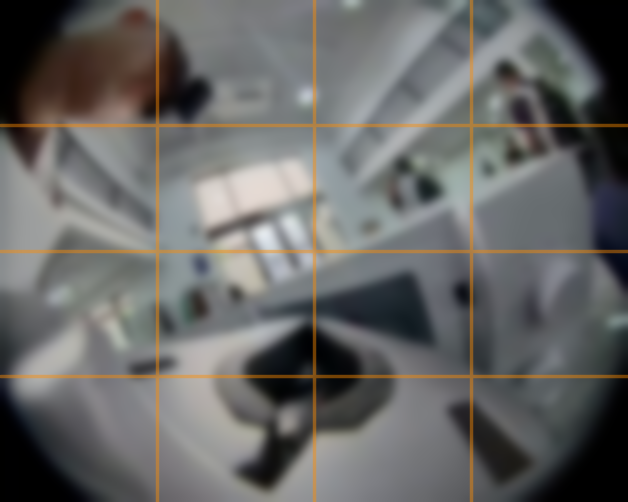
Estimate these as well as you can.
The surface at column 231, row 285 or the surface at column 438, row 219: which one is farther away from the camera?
My answer is the surface at column 231, row 285.

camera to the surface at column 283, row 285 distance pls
Around 0.6 ft.

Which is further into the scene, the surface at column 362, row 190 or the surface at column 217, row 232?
I'd go with the surface at column 362, row 190.

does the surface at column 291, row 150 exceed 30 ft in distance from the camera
no

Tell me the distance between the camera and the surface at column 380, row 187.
16.2 ft.

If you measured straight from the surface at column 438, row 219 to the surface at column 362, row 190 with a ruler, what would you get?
Roughly 17.1 ft in a straight line.

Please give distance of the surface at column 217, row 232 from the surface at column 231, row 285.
Estimated: 4.7 ft.

